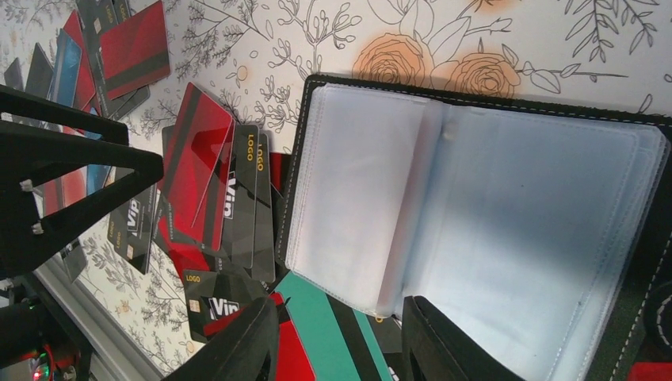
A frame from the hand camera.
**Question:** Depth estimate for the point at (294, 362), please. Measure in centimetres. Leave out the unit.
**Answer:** 19.8

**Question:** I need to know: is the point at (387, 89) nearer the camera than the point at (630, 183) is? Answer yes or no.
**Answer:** no

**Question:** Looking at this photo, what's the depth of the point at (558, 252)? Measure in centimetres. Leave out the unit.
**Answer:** 11.7

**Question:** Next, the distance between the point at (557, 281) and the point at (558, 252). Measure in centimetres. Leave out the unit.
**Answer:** 1.0

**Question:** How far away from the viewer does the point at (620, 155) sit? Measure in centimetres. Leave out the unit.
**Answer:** 10.6

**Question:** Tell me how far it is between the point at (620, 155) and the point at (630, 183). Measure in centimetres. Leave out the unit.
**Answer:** 0.9

